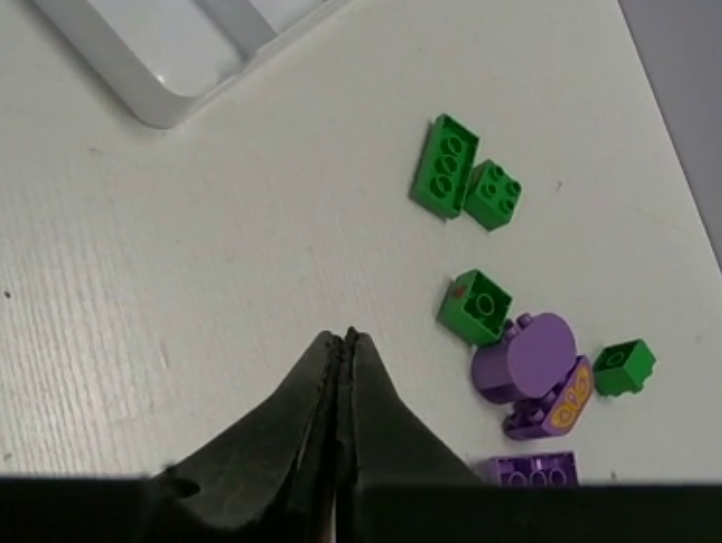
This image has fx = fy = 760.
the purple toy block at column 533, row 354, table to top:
1.2 in
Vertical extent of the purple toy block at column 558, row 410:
1.2 in
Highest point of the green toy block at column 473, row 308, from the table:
0.9 in
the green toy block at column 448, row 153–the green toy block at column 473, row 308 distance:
4.1 in
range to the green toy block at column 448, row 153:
19.1 in
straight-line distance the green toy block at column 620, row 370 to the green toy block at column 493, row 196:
5.6 in
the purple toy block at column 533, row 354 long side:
2.7 in
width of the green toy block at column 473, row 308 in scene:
1.5 in
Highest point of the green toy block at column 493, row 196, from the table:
0.9 in
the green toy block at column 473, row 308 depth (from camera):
17.5 in
